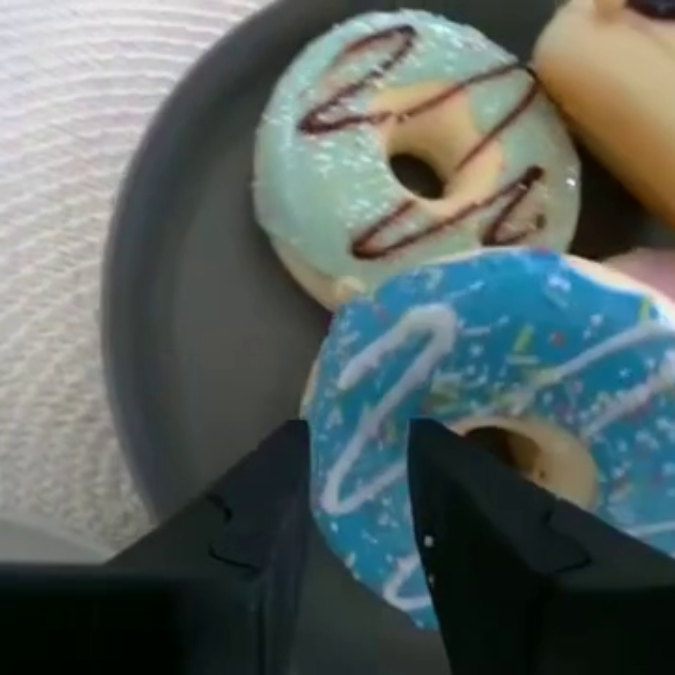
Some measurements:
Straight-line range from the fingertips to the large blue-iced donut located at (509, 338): 3 centimetres.
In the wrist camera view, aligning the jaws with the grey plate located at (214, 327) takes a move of 3 centimetres left and 1 centimetre up.
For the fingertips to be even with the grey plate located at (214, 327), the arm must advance 5 centimetres.
